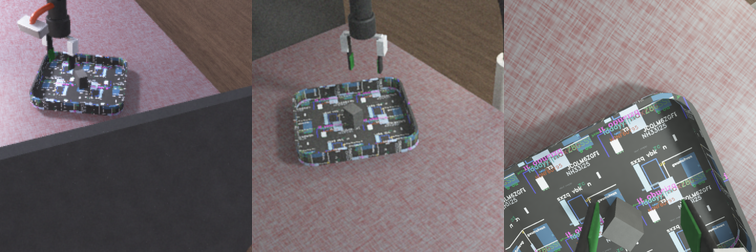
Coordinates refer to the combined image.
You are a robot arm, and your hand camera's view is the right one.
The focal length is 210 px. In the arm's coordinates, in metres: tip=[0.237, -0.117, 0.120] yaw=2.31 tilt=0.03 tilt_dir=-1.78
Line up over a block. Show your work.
Block: at (623, 224)
Where the gripper would land: (635, 163)
Gap right in the picture ≈ -0.016 m
Gap up in the picture ≈ -0.056 m
Picture right, in the arm's axes = (cos(yaw), sin(yaw)) = (cos(2.31), sin(2.31)) = (-0.674, 0.739)
Picture up, in the arm's axes = (-sin(yaw), cos(yaw)) = (-0.739, -0.674)
Move = gap right × picture right + gap up × picture up = -0.016 × (-0.674, 0.739) + (-0.056) × (-0.739, -0.674) = (0.052, 0.026) m
Goal = tip + move = (0.237, -0.117) + (0.052, 0.026) = (0.289, -0.091) m
Length of the move = √(0.052² + 0.026²) = 0.058 m
Lined up before the move (within 0.02 m)? 0.058 ≥ 0.02, so no
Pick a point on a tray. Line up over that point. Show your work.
Tray: at (629, 170)
Where the gripper would land: (635, 163)
Gap right in the picture ≈ -0.008 m
Gap up in the picture ≈ -0.009 m
Picture right, in the arm's axes = (cos(yaw), sin(yaw)) = (cos(2.31), sin(2.31)) = (-0.674, 0.739)
Picture up, in the arm's axes = (-sin(yaw), cos(yaw)) = (-0.739, -0.674)
Move = gap right × picture right + gap up × picture up = -0.008 × (-0.674, 0.739) + (-0.009) × (-0.739, -0.674) = (0.012, 0.000) m
Goal = tip + move = (0.237, -0.117) + (0.012, 0.000) = (0.249, -0.117) m
Length of the move = √(0.012² + 0.000²) = 0.012 m
Lined up before the move (within 0.02 m)? 0.012 < 0.02, so yes
